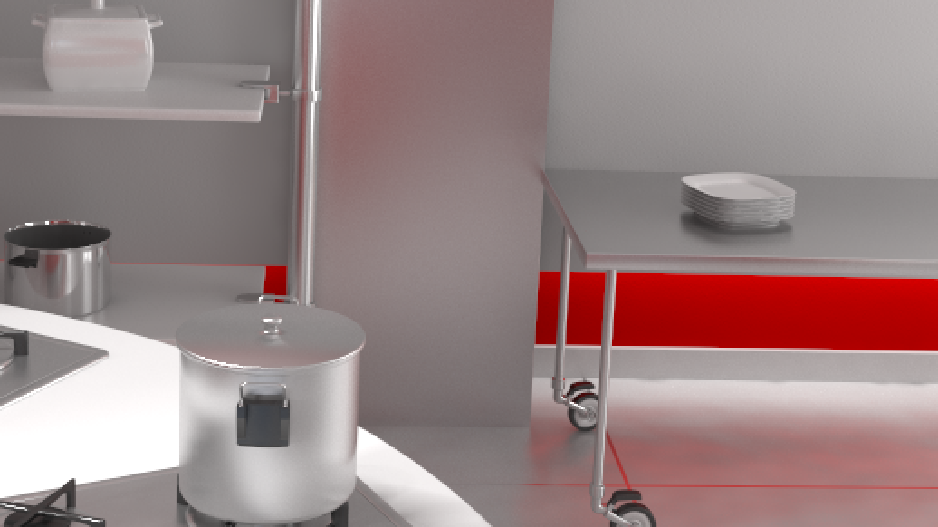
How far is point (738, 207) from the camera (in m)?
3.642
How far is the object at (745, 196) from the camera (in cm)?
364.8
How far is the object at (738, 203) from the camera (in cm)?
365.0
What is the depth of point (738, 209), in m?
3.644
